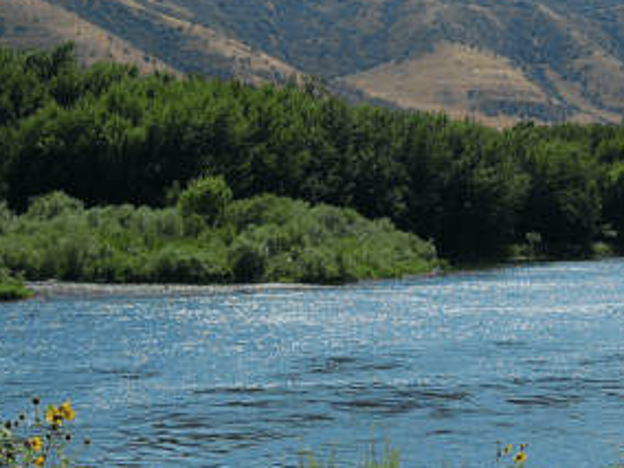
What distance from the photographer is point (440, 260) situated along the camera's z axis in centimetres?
7612

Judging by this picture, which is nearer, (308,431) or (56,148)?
(308,431)

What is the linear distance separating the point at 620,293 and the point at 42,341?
27.1m

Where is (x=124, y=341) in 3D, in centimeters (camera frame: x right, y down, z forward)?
(-534, 305, 3667)

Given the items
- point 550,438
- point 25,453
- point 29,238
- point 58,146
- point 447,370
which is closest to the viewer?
point 25,453

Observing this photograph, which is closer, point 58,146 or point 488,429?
point 488,429

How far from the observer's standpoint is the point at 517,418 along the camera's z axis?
78.6ft

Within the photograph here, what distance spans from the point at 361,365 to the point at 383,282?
29.8 metres

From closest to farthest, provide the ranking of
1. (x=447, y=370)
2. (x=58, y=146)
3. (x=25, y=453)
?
(x=25, y=453), (x=447, y=370), (x=58, y=146)

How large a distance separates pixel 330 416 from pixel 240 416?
1.72m

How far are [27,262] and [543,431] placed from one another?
3665 centimetres

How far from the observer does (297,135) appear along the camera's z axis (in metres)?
76.9

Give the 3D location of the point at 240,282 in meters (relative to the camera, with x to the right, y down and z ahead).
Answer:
(-3.30, 2.23, 59.50)

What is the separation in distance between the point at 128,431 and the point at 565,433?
7664 millimetres

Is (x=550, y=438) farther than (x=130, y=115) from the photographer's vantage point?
No

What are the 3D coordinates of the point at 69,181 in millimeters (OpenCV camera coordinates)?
(-13371, -2909, 70820)

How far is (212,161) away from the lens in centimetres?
7149

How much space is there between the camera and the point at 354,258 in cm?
6499

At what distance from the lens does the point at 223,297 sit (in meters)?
51.7

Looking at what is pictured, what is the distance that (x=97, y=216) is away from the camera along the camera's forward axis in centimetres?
6294

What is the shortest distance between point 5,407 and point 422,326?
61.2 feet

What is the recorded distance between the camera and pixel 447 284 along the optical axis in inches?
2370

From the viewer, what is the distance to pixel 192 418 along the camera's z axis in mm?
24382
